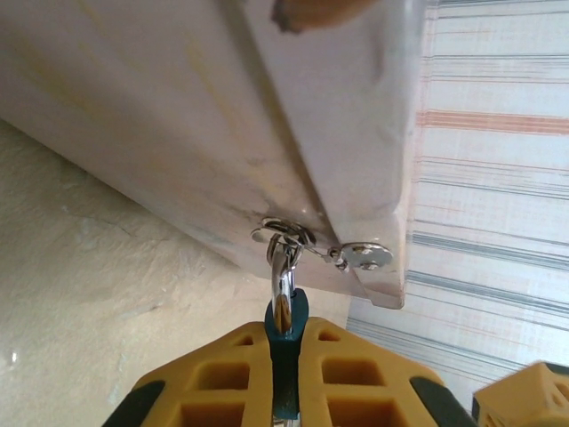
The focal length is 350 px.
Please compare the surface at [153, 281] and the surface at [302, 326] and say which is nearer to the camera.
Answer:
The surface at [302, 326].
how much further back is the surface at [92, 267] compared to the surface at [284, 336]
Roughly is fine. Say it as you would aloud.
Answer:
Three centimetres.
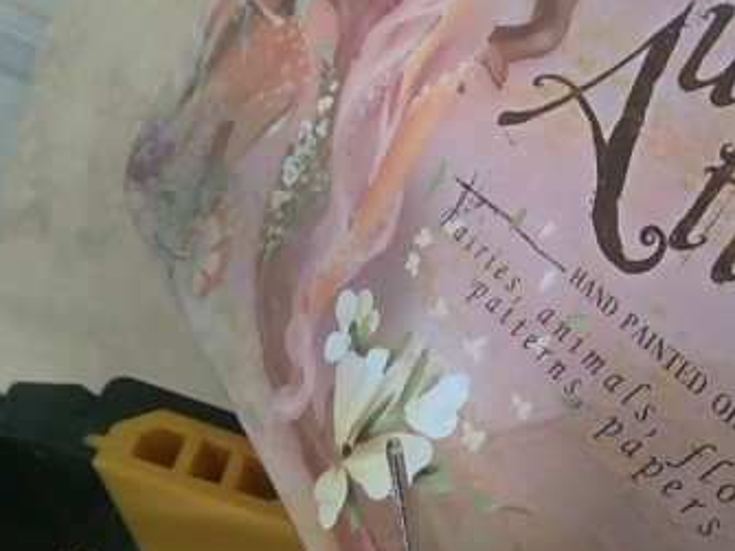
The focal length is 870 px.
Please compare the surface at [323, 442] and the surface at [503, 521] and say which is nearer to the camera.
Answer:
The surface at [503, 521].
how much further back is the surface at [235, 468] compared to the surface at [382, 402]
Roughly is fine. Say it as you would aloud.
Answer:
Six centimetres.
